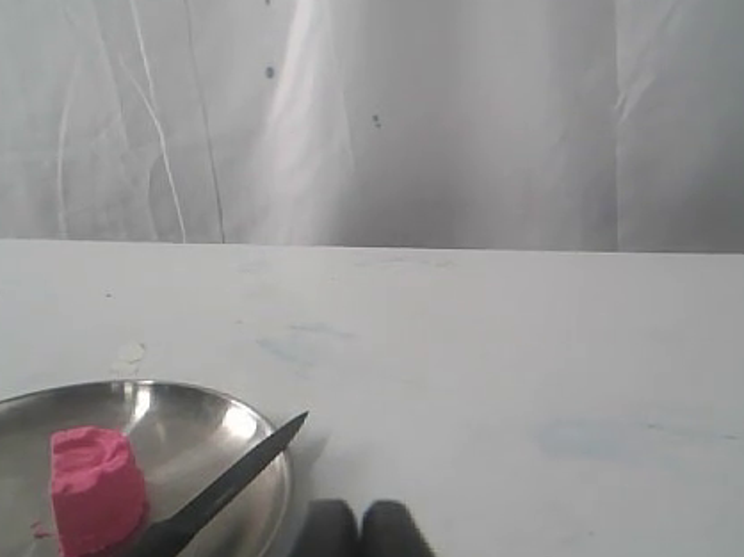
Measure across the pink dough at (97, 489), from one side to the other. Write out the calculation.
Physical size ≈ 4.9 cm
Edges: (52, 497), (144, 482)
Size in pixels = √((144 - 52)² + (497 - 482)²) = 93 px
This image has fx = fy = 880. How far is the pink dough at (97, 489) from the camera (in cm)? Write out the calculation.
Depth = focal length · physical size / size in pixels = 880 · 4.9 / 93 = 46.4 cm
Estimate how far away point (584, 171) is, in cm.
78.7
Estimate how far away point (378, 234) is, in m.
0.879
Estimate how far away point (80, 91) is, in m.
0.938
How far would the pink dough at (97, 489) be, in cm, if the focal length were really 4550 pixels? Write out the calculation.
Depth = focal length · physical size / size in pixels = 4550 · 4.9 / 93 = 239.7 cm
